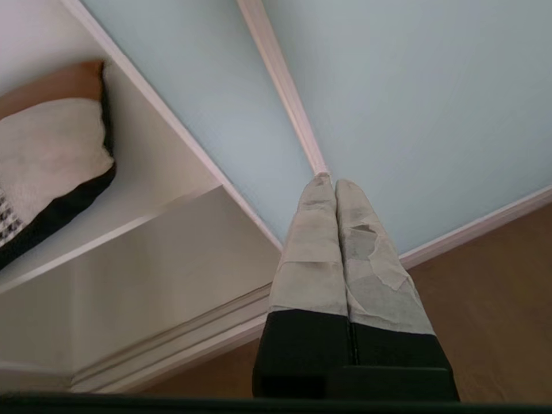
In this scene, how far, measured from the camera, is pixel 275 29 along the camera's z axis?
328mm

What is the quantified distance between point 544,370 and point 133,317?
1036 mm

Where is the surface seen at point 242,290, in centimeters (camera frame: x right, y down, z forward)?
(-9.4, 22.8, 102.2)

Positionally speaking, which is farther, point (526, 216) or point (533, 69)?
point (526, 216)

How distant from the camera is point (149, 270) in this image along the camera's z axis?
1.141 metres

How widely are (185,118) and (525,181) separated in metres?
0.719

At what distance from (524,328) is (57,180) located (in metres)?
0.981

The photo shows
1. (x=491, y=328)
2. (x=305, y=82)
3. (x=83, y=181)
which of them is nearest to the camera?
(x=305, y=82)

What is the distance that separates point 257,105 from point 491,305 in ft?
2.578

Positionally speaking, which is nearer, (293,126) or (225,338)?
(293,126)

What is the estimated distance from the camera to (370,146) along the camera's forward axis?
494 millimetres

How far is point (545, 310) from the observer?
82.1 centimetres

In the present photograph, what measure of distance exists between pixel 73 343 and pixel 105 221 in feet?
2.136

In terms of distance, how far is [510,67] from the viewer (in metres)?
0.454

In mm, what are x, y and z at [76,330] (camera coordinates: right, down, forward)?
(-580, 358, 1105)

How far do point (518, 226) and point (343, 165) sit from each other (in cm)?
68.5

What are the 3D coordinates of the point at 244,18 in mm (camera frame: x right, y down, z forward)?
(-28, -163, 321)

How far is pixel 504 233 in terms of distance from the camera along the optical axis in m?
0.927

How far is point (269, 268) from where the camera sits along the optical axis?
1028mm

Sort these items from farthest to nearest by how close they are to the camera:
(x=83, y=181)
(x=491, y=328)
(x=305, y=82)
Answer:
(x=491, y=328)
(x=83, y=181)
(x=305, y=82)

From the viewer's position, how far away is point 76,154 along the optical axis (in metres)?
0.563

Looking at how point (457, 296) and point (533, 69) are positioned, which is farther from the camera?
point (457, 296)

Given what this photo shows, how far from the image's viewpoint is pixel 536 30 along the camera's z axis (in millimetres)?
414
